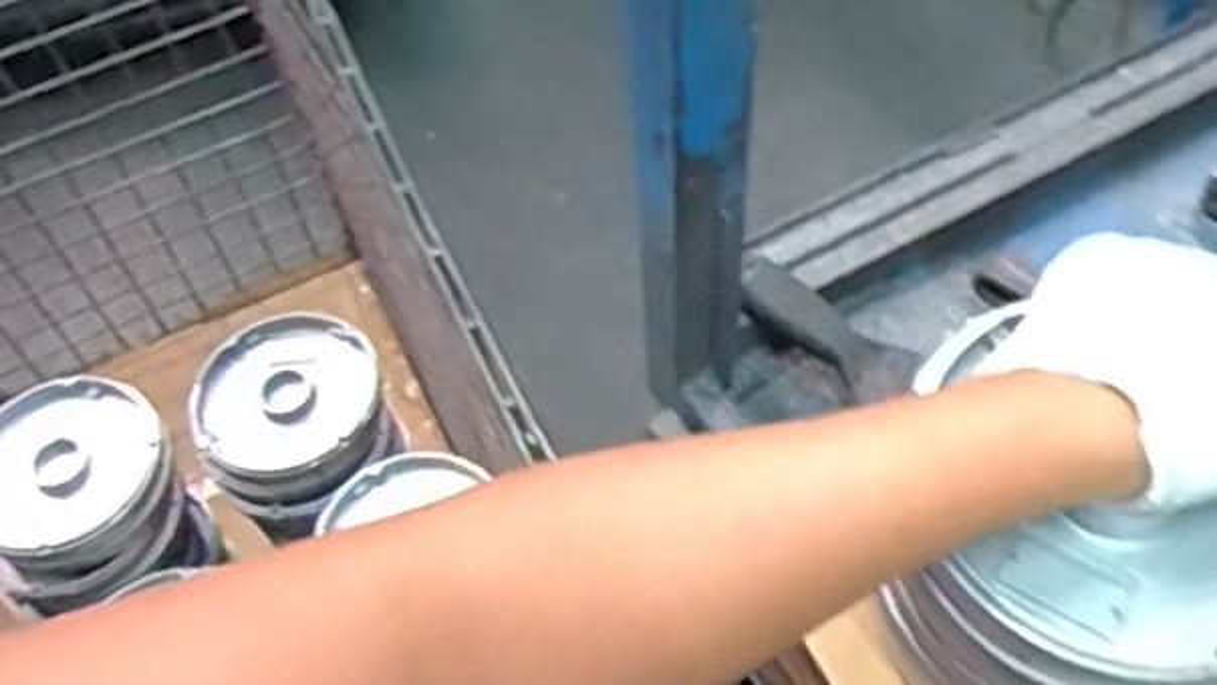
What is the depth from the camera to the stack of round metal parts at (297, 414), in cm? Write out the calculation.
Opposite edges: (215, 484), (373, 345)
True size across the line of sight ≈ 15.9 cm
Apparent size = sqrt((373 - 215)^2 + (484 - 345)^2) = 210 px
Focal length ≈ 1230 px
Distance = focal length * true size / apparent size = 1230 * 15.9 / 210 = 93.1 cm
